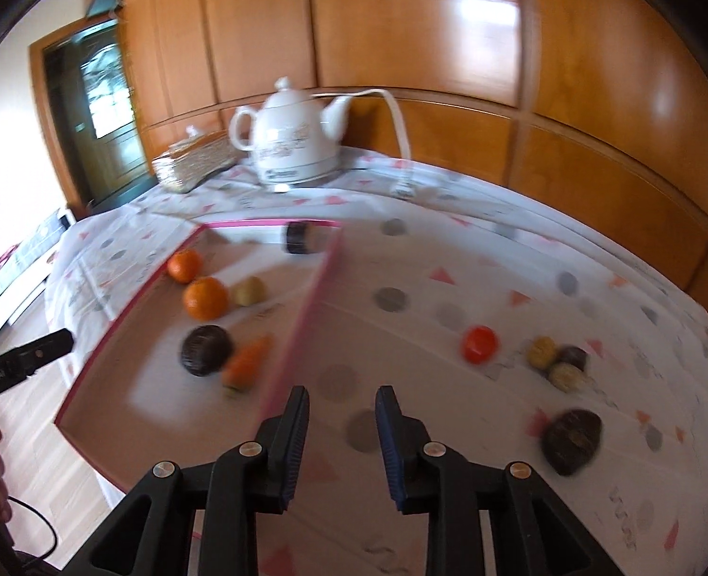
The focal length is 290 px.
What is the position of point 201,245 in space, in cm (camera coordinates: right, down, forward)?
(-19.0, -5.7, 32.8)

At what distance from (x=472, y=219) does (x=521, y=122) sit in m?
0.198

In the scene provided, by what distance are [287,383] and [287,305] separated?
0.084 meters

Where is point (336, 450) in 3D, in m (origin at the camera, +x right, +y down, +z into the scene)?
(-0.010, 0.099, 0.159)

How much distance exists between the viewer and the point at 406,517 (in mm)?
126

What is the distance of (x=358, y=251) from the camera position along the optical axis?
1.016 feet

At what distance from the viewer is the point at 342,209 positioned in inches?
13.91

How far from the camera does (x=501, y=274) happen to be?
11.28 inches

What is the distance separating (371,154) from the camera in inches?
19.53

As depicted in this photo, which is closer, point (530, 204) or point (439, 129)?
point (530, 204)

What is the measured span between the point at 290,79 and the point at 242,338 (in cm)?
56.1

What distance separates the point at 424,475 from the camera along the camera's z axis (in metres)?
0.067

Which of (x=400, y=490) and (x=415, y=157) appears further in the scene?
(x=415, y=157)

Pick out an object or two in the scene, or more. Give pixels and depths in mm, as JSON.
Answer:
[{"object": "carrot", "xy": [246, 361], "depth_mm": 188}, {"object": "red tomato", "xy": [478, 344], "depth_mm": 199}, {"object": "pink-rimmed tray", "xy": [310, 296], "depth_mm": 219}, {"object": "small greenish fruit", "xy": [248, 290], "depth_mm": 239}, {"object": "dark round fruit", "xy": [206, 350], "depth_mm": 188}]

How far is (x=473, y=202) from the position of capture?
0.396 m

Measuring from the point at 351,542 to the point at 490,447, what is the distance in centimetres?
10.7

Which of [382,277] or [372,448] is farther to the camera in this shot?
[382,277]

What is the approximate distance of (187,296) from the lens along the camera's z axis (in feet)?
0.739
